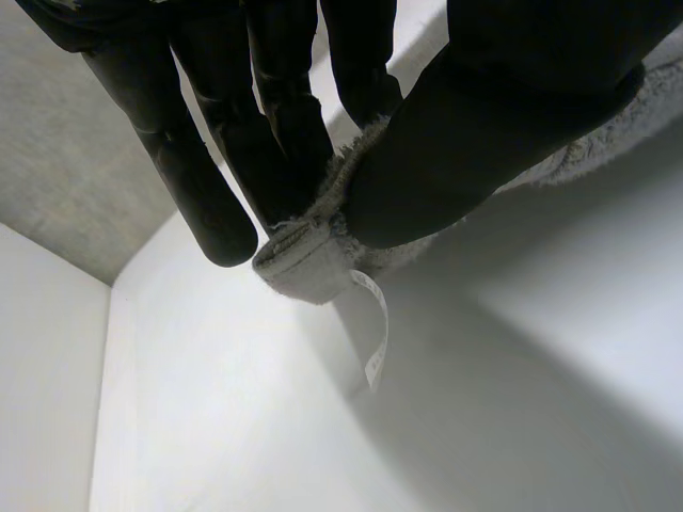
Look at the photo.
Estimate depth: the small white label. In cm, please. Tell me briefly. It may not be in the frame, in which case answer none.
Close to 23.6cm.
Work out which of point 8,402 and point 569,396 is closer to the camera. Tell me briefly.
Point 569,396 is closest.
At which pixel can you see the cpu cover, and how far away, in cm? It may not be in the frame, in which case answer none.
none
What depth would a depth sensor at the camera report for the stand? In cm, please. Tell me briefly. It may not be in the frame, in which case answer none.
none
